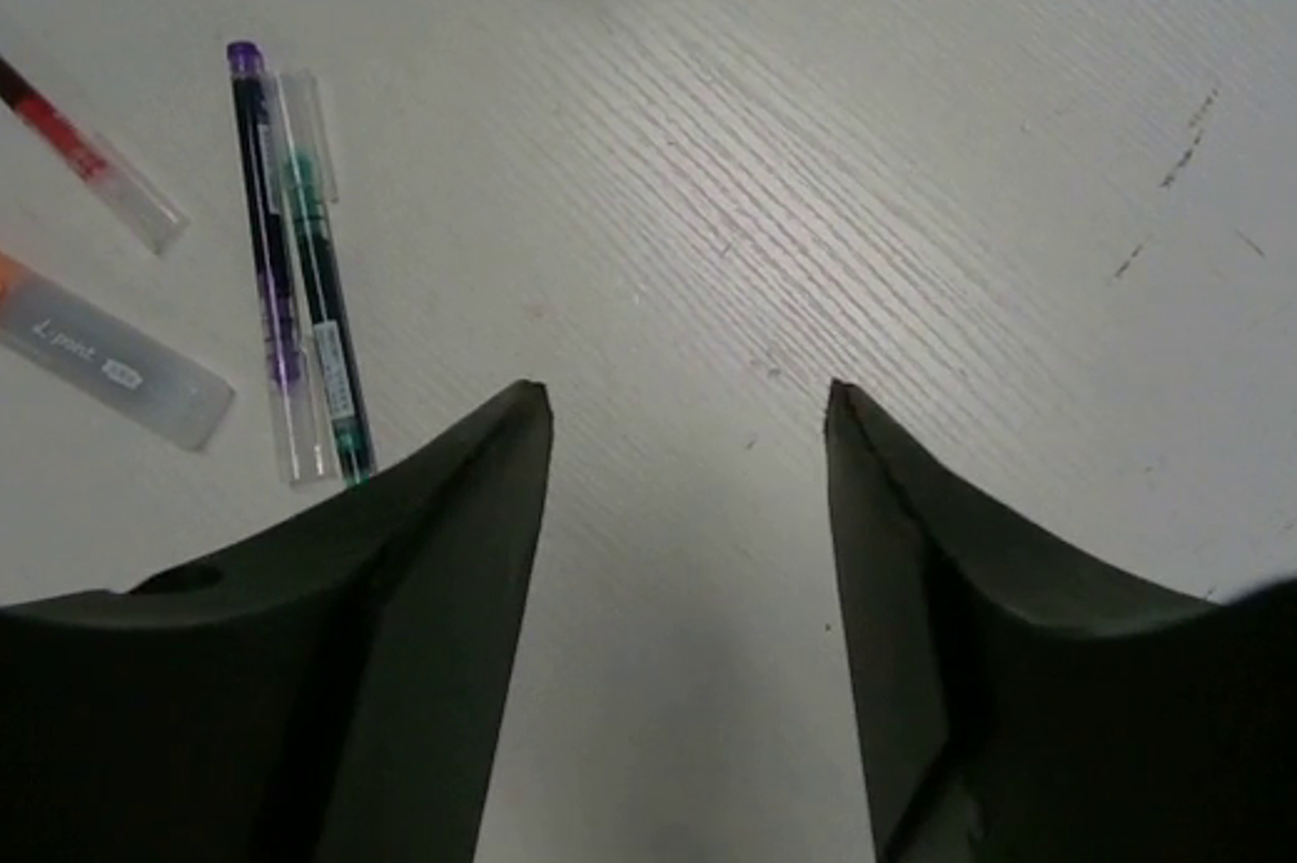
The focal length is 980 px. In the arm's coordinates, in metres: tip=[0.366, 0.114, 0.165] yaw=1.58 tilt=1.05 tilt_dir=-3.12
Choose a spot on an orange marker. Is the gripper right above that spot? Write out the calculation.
Orange marker: pixel (68, 340)
Spot straight below the gripper: (718, 435)
Gap right in the picture ≈ -0.197 m
Gap up in the picture ≈ 0.026 m
Picture right, in the arm's axes = (cos(yaw), sin(yaw)) = (cos(1.58), sin(1.58)) = (-0.009, 1.000)
Picture up, in the arm's axes = (-sin(yaw), cos(yaw)) = (-1.000, -0.009)
Move = gap right · picture right + gap up · picture up = -0.197 · (-0.009, 1.000) + 0.026 · (-1.000, -0.009) = (-0.024, -0.197) m
Goal = tip + move = (0.366, 0.114) + (-0.024, -0.197) = (0.342, -0.083) m
Distance to move = √((-0.024)² + (-0.197)²) = 0.198 m
Lined up (within 0.02 m)? 0.198 ≥ 0.02, so no
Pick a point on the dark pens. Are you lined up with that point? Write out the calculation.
Dark pens: pixel (275, 240)
Spot straight below the gripper: (718, 435)
Gap right in the picture ≈ -0.139 m
Gap up in the picture ≈ 0.058 m
Picture right, in the arm's axes = (cos(yaw), sin(yaw)) = (cos(1.58), sin(1.58)) = (-0.009, 1.000)
Picture up, in the arm's axes = (-sin(yaw), cos(yaw)) = (-1.000, -0.009)
Move = gap right · picture right + gap up · picture up = -0.139 · (-0.009, 1.000) + 0.058 · (-1.000, -0.009) = (-0.057, -0.140) m
Goal = tip + move = (0.366, 0.114) + (-0.057, -0.140) = (0.309, -0.026) m
Distance to move = √((-0.057)² + (-0.140)²) = 0.151 m
Lined up (within 0.02 m)? 0.151 ≥ 0.02, so no
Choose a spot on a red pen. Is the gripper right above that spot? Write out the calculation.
Red pen: pixel (53, 128)
Spot straight below the gripper: (718, 435)
Gap right in the picture ≈ -0.215 m
Gap up in the picture ≈ 0.095 m
Picture right, in the arm's axes = (cos(yaw), sin(yaw)) = (cos(1.58), sin(1.58)) = (-0.009, 1.000)
Picture up, in the arm's axes = (-sin(yaw), cos(yaw)) = (-1.000, -0.009)
Move = gap right · picture right + gap up · picture up = -0.215 · (-0.009, 1.000) + 0.095 · (-1.000, -0.009) = (-0.093, -0.216) m
Goal = tip + move = (0.366, 0.114) + (-0.093, -0.216) = (0.273, -0.102) m
Distance to move = √((-0.093)² + (-0.216)²) = 0.235 m
Lined up (within 0.02 m)? 0.235 ≥ 0.02, so no
